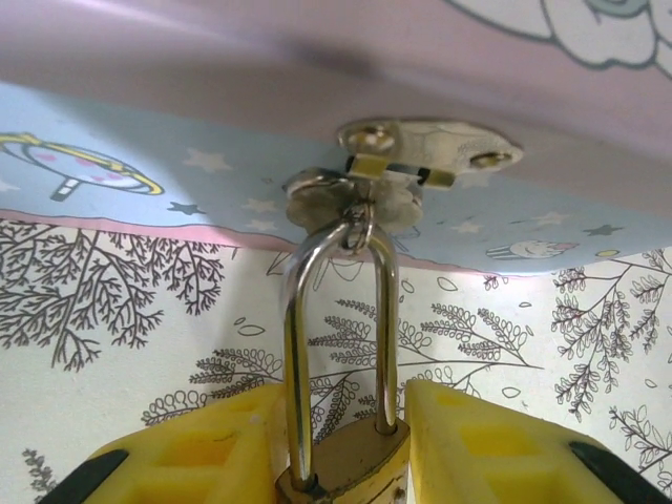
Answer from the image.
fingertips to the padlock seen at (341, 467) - 15 mm
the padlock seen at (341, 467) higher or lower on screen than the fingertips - lower
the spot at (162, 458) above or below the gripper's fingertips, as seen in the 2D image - below
